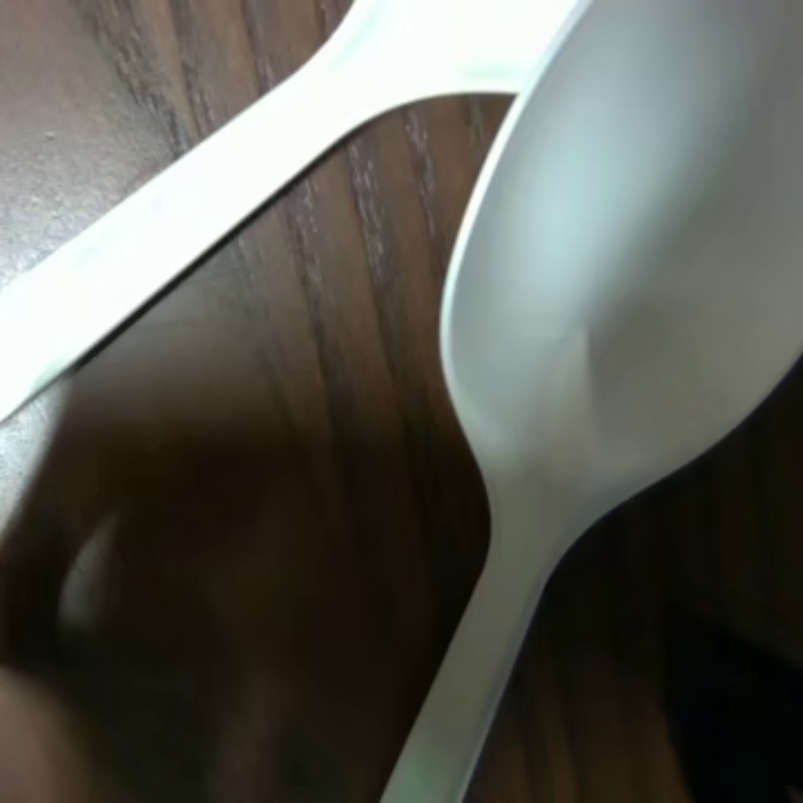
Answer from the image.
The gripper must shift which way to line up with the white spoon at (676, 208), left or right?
right
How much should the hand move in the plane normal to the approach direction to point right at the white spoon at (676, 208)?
right 1.5 inches; up 2.2 inches
